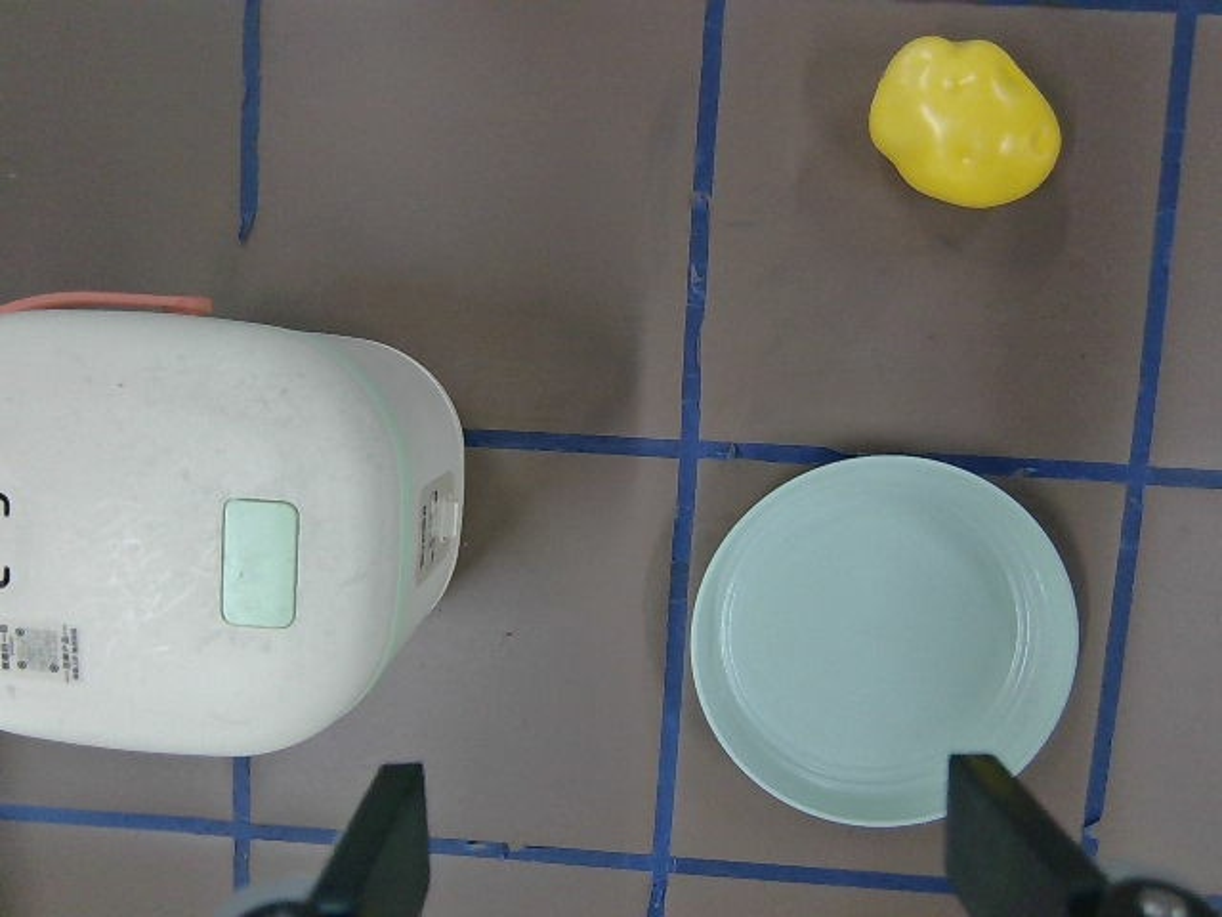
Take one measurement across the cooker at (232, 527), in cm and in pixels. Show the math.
Actual span ~ 16.0 cm
Edges: (232, 321), (232, 755)
Apparent span = 755 - 321 = 434 px
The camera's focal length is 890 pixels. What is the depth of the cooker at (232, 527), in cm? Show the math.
Distance from the camera = focal length * actual span / apparent span = 890 * 16.0 / 434 = 32.8 cm
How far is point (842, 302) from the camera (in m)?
0.474
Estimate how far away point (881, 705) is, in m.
0.490
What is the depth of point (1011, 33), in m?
0.454
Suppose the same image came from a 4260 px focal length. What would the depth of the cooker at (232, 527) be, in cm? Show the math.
Distance from the camera = focal length * actual span / apparent span = 4260 * 16.0 / 434 = 157.1 cm
